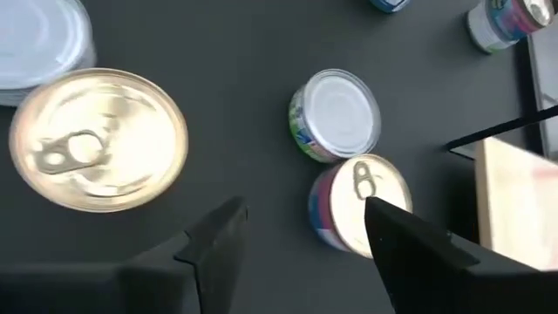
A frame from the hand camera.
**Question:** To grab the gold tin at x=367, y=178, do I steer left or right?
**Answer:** Right.

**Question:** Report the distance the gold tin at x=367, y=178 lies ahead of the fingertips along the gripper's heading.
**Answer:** 0.120 meters.

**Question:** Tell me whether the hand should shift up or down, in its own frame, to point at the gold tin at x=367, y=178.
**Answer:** Down.

